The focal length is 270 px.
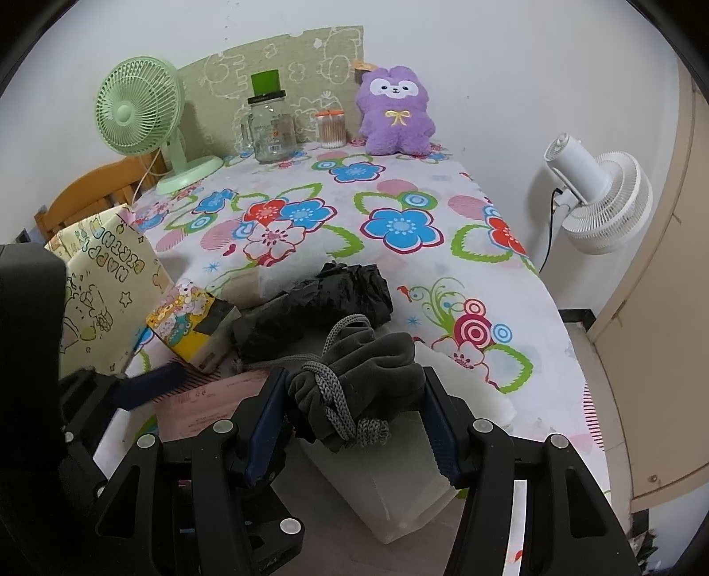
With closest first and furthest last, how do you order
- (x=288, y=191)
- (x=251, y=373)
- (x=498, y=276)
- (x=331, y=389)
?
(x=331, y=389) → (x=251, y=373) → (x=498, y=276) → (x=288, y=191)

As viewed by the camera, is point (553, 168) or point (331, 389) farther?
point (553, 168)

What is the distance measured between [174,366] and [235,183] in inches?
14.48

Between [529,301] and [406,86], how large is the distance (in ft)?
1.495

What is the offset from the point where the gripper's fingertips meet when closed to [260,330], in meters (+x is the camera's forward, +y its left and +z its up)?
(0.024, 0.055, 0.021)

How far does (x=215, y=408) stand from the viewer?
138mm

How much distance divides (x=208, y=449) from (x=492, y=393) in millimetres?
131

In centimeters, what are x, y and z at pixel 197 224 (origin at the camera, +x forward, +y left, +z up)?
(31.7, 21.0, 10.7)

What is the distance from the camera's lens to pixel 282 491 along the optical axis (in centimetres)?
11.4

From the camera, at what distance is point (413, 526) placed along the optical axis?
0.294 feet

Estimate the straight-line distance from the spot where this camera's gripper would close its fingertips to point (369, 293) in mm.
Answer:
61

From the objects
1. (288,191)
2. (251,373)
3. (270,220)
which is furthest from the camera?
(288,191)

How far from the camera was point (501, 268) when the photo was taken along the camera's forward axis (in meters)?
0.216

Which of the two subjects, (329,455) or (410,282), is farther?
(410,282)

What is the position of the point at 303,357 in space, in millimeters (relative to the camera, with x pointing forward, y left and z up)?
(164, 30, -33)

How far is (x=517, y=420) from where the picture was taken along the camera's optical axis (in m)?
0.128

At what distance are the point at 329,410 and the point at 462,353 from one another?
106 millimetres

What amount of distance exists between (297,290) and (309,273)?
0.124ft

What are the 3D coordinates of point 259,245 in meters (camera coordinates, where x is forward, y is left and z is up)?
(0.262, 0.095, 0.059)

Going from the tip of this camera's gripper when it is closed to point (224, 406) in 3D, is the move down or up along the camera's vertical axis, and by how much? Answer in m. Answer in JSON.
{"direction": "down", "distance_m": 0.024}

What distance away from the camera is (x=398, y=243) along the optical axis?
24.7 cm

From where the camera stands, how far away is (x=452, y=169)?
15.11 inches

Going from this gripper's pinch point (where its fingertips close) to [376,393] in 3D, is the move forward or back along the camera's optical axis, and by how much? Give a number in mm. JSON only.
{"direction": "back", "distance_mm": 32}

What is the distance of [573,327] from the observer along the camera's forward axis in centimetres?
99.6

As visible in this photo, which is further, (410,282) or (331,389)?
(410,282)

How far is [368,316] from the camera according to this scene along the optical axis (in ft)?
0.545

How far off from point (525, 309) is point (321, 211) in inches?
9.23
